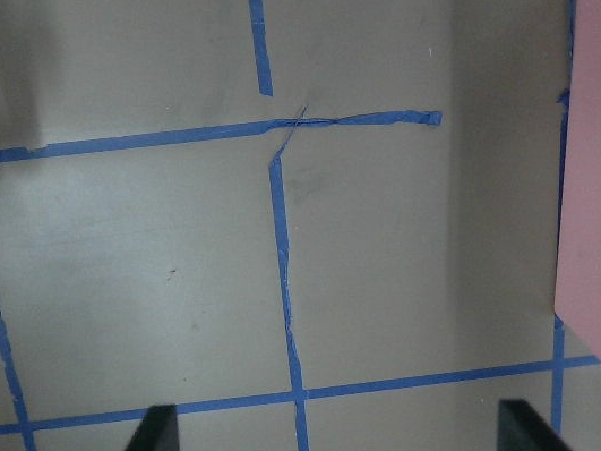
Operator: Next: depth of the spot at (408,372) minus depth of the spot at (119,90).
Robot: About 2.9 inches.
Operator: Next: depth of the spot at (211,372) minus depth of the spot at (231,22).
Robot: About 2.7 inches.
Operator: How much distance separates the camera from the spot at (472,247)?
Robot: Somewhere near 17.5 inches.
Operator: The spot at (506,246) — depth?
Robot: 17.6 inches, roughly.
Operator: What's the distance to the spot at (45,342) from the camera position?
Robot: Somewhere near 17.4 inches.
